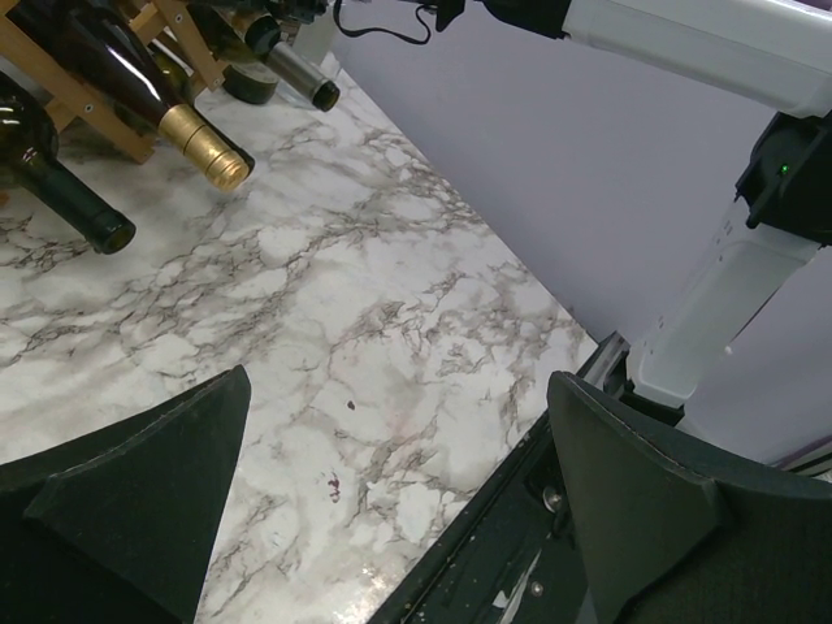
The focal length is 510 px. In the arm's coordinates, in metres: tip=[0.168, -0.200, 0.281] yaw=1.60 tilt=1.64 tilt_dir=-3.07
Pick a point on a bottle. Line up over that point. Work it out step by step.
Bottle: at (30, 163)
Spot straight below the gripper: (184, 610)
Error right in the picture ≈ -0.194 m
Error up in the picture ≈ 0.224 m
Picture right, in the arm's axes = (cos(yaw), sin(yaw)) = (cos(1.60), sin(1.60)) = (-0.029, 1.000)
Picture up, in the arm's axes = (-sin(yaw), cos(yaw)) = (-1.000, -0.029)
Move = error right * picture right + error up * picture up = -0.194 * (-0.029, 1.000) + 0.224 * (-1.000, -0.029) = (-0.218, -0.200) m
Goal = tip + move = (0.168, -0.200) + (-0.218, -0.200) = (-0.050, -0.400) m
Distance to move = sqrt((-0.218)^2 + (-0.200)^2) = 0.296 m
Lined up already (within 0.02 m)? 0.296 >= 0.02, so no
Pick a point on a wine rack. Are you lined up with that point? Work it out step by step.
Wine rack: at (163, 20)
Spot straight below the gripper: (184, 610)
Error right in the picture ≈ -0.172 m
Error up in the picture ≈ 0.372 m
Picture right, in the arm's axes = (cos(yaw), sin(yaw)) = (cos(1.60), sin(1.60)) = (-0.029, 1.000)
Picture up, in the arm's axes = (-sin(yaw), cos(yaw)) = (-1.000, -0.029)
Move = error right * picture right + error up * picture up = -0.172 * (-0.029, 1.000) + 0.372 * (-1.000, -0.029) = (-0.367, -0.183) m
Goal = tip + move = (0.168, -0.200) + (-0.367, -0.183) = (-0.199, -0.383) m
Distance to move = sqrt((-0.367)^2 + (-0.183)^2) = 0.410 m
Lined up (within 0.02 m)? 0.410 >= 0.02, so no
